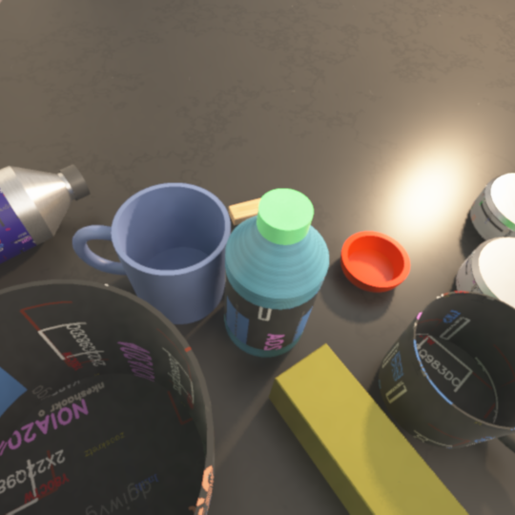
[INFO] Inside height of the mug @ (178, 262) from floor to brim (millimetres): 73
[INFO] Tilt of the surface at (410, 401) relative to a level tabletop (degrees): 88
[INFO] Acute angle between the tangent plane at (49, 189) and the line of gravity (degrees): 40
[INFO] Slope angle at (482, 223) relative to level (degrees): 90
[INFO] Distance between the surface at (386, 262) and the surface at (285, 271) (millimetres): 172
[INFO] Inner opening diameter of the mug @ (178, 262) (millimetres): 75
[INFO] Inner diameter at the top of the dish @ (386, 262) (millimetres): 49
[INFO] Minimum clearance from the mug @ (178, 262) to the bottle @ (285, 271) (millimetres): 3
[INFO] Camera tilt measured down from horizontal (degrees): 55
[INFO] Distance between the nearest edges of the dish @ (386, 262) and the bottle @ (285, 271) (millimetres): 48
